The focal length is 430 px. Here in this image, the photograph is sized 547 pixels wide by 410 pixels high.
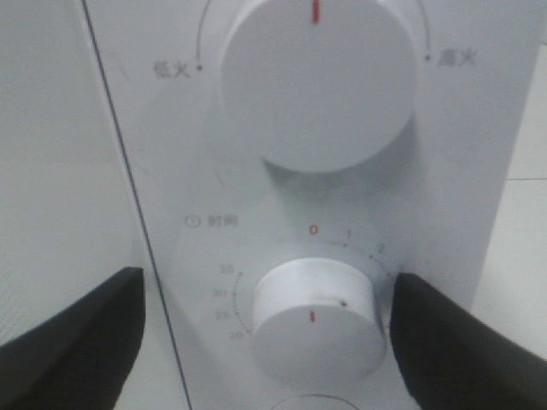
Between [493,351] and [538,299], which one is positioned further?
[538,299]

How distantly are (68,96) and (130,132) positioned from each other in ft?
0.051

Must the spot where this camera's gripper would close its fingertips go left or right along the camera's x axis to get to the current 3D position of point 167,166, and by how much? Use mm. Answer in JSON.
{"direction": "left", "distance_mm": 27}

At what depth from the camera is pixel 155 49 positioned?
0.305ft

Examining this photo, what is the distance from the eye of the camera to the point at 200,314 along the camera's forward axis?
0.134 meters

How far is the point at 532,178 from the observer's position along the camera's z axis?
0.399m

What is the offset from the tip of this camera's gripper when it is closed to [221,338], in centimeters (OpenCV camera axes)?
(-1.7, 1.7, 1.9)

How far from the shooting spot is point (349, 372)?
120 mm

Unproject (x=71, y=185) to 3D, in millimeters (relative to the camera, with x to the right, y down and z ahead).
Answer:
(-53, -1, 113)

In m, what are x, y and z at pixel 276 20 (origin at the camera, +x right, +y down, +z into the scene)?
(0.000, -0.029, 0.074)

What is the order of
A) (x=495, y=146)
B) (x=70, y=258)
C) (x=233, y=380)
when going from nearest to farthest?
1. (x=495, y=146)
2. (x=70, y=258)
3. (x=233, y=380)

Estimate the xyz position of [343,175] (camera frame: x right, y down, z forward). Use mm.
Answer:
(17, -3, 106)

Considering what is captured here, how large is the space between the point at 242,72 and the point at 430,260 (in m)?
0.076

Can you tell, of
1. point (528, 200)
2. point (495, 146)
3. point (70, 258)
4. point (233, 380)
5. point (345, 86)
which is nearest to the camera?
point (345, 86)

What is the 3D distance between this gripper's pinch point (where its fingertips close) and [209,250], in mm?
23

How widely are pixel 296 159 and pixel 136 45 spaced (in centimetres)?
4.3

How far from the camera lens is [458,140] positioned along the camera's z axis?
0.331 ft

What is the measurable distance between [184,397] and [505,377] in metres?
0.119

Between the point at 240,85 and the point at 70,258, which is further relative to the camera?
the point at 70,258

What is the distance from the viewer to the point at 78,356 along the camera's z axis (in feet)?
0.255

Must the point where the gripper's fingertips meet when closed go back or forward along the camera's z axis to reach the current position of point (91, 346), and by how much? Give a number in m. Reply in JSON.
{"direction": "back", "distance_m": 0.037}

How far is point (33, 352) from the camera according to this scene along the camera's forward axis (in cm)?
7.3

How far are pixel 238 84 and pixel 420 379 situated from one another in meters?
0.082

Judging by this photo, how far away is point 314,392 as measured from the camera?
5.94 inches

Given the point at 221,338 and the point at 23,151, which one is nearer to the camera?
the point at 23,151

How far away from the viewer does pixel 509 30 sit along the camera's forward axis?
0.291ft

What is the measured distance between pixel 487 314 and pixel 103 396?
240 millimetres
